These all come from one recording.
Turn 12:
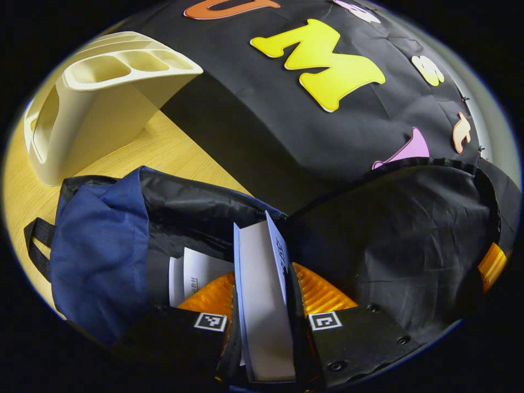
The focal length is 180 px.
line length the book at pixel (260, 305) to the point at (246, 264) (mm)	40
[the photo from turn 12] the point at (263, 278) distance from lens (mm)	113
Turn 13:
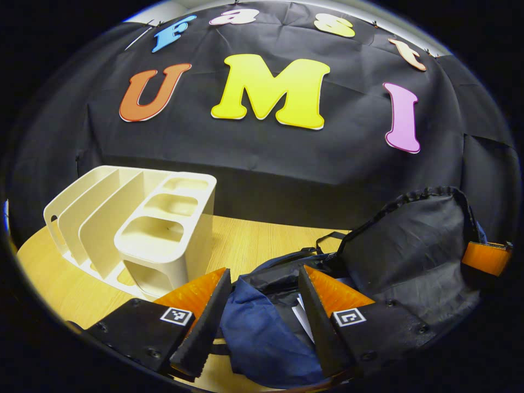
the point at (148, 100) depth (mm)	433
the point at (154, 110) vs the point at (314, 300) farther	point at (154, 110)
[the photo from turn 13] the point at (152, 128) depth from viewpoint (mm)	466
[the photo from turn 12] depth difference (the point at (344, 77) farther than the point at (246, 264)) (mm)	201
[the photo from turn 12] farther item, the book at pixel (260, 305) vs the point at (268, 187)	point at (268, 187)
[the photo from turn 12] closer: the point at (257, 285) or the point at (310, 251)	point at (257, 285)
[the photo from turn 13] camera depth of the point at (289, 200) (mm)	521
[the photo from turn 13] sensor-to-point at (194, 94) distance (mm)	443
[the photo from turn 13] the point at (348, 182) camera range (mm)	480
